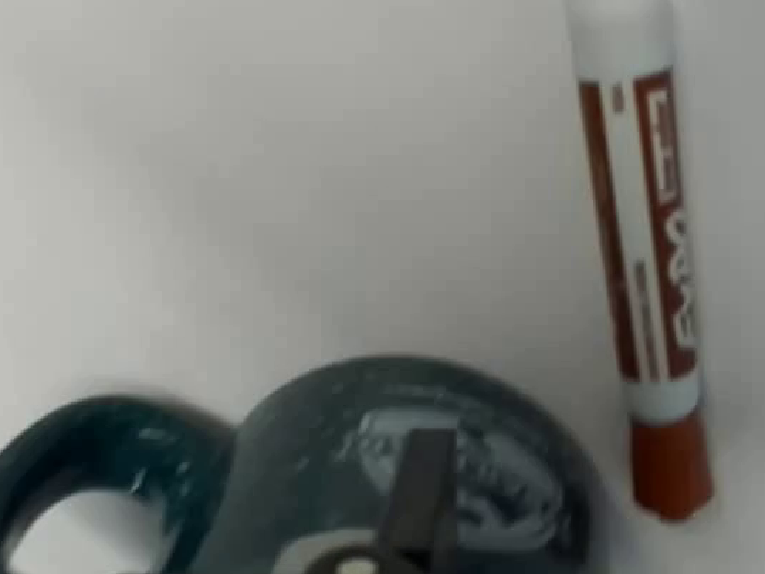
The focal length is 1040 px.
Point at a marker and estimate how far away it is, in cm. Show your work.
Position in the image: (640, 235)
Opposite edges: (600, 246), (691, 237)
Span in the image = √((691 - 600)² + (246 - 237)²) = 91 px
Real span ≈ 1.9 cm
Distance from the camera = focal length · real span / span in the image = 1040 · 1.9 / 91 = 21.7 cm
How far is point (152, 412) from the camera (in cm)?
23.2
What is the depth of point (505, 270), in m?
0.23
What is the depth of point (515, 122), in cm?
21.0
